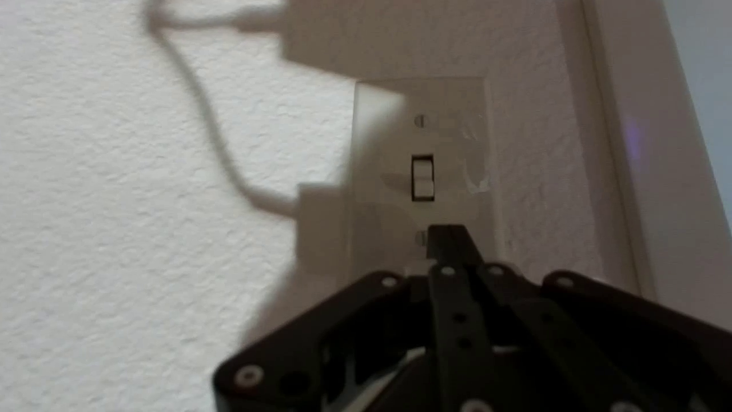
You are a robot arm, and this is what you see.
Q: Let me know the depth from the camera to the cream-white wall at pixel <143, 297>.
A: around 18.9 centimetres
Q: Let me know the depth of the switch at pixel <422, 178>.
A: around 19.3 centimetres
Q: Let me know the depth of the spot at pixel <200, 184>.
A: around 20.8 centimetres
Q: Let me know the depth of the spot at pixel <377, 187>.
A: around 19.5 centimetres
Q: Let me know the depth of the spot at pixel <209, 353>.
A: around 17.7 centimetres
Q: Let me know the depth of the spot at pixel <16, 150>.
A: around 22.7 centimetres
